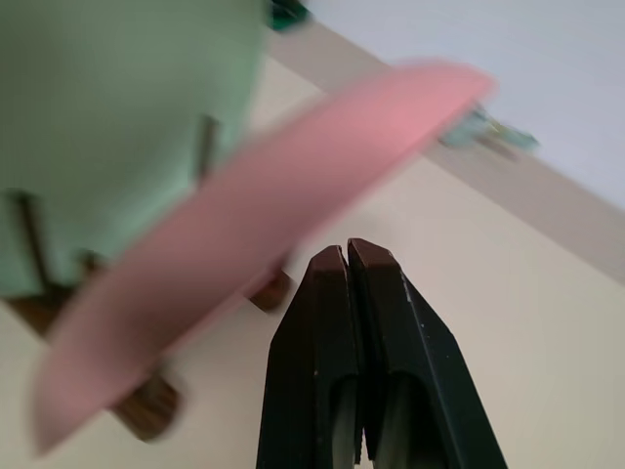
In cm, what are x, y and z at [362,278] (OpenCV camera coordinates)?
(1.1, 0.9, 7.6)

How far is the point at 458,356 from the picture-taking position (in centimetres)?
6.4

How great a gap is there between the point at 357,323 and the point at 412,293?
12mm

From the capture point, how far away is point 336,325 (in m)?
0.066

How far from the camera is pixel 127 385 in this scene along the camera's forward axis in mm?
82

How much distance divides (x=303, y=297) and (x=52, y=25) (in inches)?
4.90

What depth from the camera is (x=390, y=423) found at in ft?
0.206

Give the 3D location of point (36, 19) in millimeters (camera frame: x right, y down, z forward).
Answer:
(-85, -67, 119)

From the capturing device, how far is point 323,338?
6.4 cm

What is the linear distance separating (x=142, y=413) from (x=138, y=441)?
15 mm

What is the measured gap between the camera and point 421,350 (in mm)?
62

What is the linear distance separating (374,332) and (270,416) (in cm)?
2.1

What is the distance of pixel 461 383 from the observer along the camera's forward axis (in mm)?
60

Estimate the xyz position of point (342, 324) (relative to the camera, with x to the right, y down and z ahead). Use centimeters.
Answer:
(0.6, 1.6, 6.6)

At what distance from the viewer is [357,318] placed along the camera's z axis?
0.242ft

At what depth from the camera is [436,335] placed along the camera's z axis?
2.62 inches
